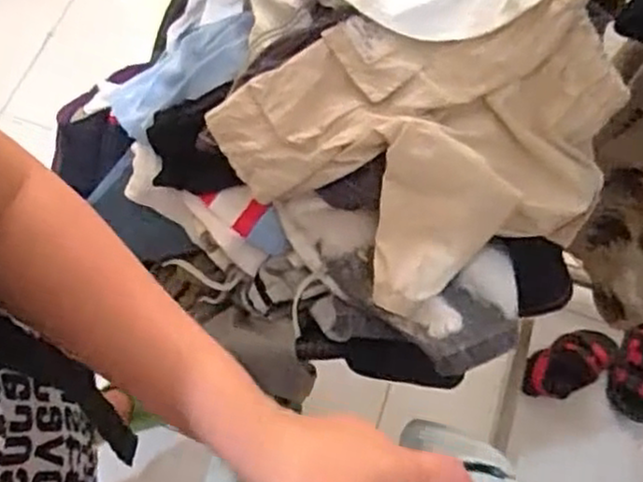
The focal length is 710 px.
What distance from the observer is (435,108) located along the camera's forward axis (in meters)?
0.635

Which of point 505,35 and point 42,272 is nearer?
point 42,272

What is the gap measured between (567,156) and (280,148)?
25.3cm

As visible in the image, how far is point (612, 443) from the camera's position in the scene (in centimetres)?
132.3

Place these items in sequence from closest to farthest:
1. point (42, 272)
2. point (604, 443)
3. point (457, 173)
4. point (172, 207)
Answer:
1. point (42, 272)
2. point (457, 173)
3. point (172, 207)
4. point (604, 443)

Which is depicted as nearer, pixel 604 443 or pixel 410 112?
pixel 410 112

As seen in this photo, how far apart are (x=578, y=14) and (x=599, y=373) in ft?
2.833

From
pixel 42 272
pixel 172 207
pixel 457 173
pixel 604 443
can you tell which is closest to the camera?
pixel 42 272

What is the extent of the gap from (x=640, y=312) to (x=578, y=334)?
0.887 feet

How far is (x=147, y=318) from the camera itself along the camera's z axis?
1.265 ft

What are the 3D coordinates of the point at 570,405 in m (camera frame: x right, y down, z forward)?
(0.443, 0.295, 1.329)

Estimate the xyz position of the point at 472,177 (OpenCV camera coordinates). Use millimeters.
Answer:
(126, -54, 611)

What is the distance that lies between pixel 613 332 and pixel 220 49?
100.5 cm

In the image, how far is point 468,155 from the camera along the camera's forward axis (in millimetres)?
613

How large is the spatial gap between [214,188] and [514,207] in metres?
0.296

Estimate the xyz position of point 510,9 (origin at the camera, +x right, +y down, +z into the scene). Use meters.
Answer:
(0.159, -0.196, 0.612)

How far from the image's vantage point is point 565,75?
62.3cm

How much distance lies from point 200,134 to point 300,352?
0.793 ft

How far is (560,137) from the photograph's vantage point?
634mm

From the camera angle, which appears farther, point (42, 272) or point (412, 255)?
point (412, 255)

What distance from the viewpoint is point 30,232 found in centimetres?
36.8

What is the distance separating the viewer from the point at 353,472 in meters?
0.375

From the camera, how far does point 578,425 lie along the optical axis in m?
1.327
